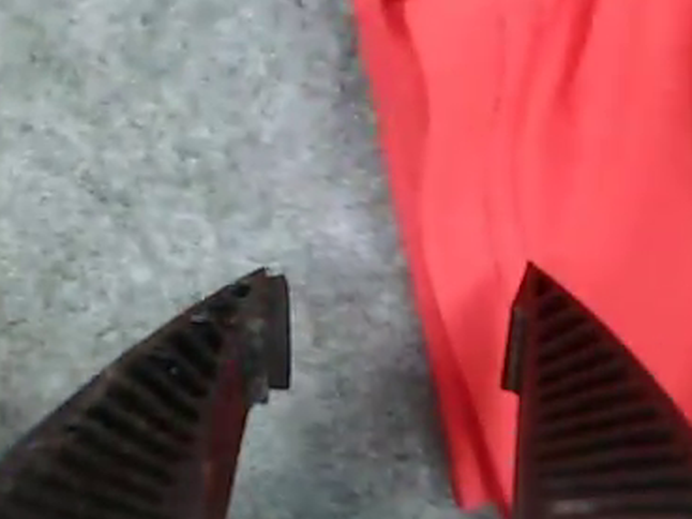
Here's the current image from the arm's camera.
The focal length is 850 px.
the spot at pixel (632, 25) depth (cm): 13
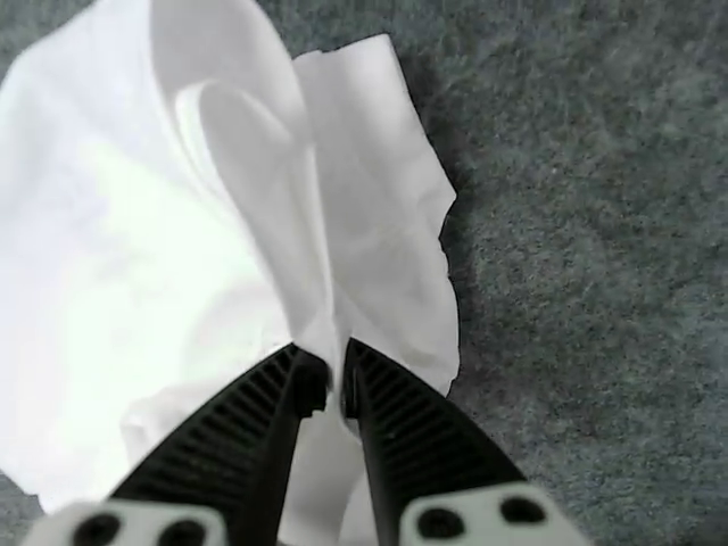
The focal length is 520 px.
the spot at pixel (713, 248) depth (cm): 18
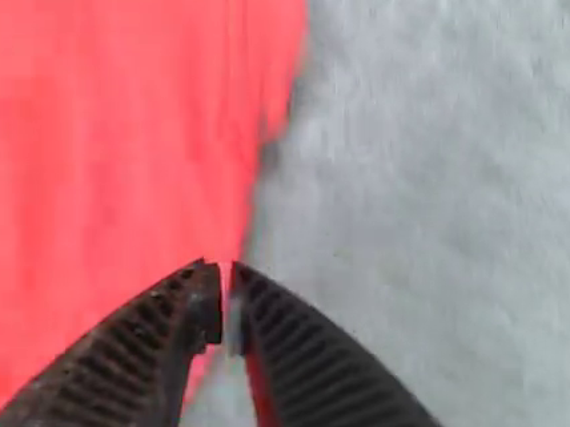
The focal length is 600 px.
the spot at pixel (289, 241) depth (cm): 24
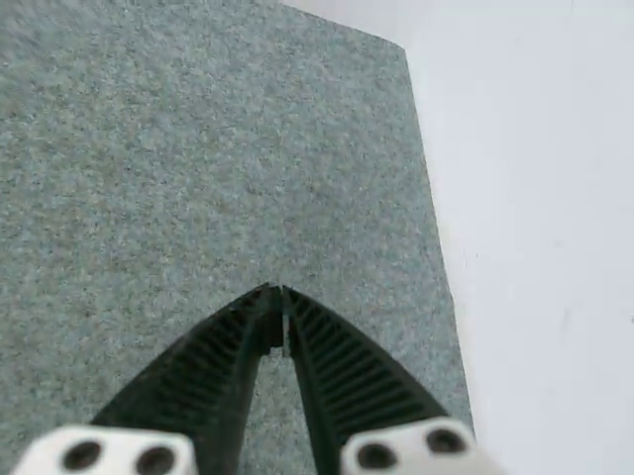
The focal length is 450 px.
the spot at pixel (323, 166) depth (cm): 40
